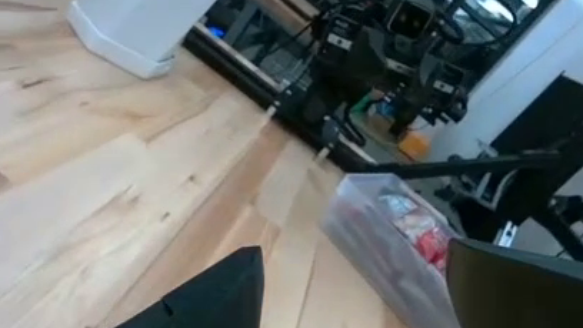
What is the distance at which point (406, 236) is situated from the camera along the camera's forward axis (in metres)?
0.530

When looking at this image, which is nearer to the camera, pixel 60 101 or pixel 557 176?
pixel 60 101

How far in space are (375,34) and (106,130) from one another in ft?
1.212

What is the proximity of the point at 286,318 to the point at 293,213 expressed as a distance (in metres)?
0.169

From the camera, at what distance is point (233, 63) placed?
759 mm

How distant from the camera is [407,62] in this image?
0.602 metres

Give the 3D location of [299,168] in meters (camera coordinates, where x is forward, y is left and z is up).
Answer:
(0.630, -0.011, -0.007)

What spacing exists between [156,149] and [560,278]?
413 mm

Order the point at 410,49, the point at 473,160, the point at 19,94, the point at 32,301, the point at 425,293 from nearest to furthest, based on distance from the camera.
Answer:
the point at 32,301
the point at 19,94
the point at 425,293
the point at 410,49
the point at 473,160

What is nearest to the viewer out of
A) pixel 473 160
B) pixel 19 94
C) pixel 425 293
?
pixel 19 94

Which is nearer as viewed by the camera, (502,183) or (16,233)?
(16,233)

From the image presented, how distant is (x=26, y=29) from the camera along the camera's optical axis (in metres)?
0.463

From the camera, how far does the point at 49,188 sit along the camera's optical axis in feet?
1.037

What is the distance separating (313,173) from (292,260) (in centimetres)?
23.1

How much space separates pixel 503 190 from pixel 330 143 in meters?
0.297

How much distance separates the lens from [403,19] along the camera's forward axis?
614 millimetres

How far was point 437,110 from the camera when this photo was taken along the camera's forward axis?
611mm

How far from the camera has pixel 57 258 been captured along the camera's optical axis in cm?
27.5

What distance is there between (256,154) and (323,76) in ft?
0.645

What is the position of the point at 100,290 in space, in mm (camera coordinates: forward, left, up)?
(277, 114, -76)

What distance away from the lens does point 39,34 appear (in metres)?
0.472

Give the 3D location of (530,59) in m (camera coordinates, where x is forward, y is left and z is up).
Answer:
(3.503, -1.844, 0.809)

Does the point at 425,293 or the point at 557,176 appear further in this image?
the point at 557,176
